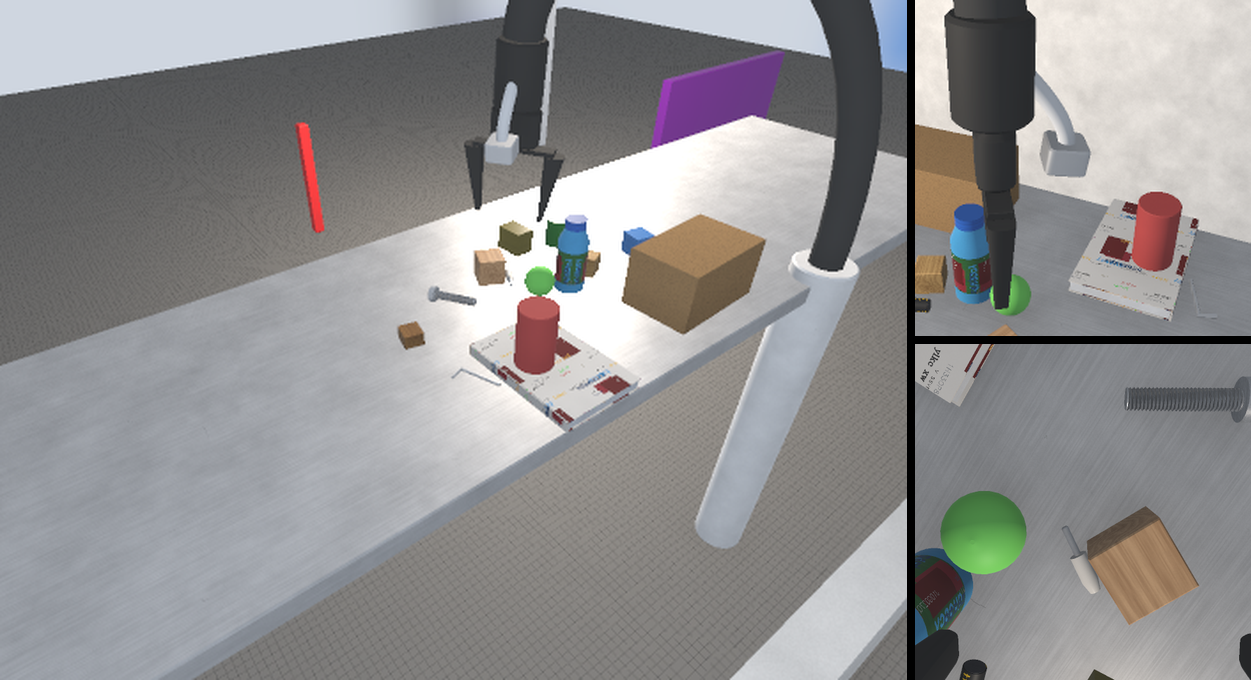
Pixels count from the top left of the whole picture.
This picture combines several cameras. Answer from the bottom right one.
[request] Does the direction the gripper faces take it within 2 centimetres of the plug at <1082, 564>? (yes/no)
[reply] Yes.
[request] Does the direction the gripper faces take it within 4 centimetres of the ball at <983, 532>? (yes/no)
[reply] No.
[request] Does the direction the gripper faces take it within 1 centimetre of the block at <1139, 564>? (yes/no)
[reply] No.
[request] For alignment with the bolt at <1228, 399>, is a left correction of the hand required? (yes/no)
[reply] No.
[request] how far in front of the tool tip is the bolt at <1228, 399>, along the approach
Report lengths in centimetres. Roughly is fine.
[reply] 9 centimetres.
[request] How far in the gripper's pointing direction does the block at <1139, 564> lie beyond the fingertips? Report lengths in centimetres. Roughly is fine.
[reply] 7 centimetres.
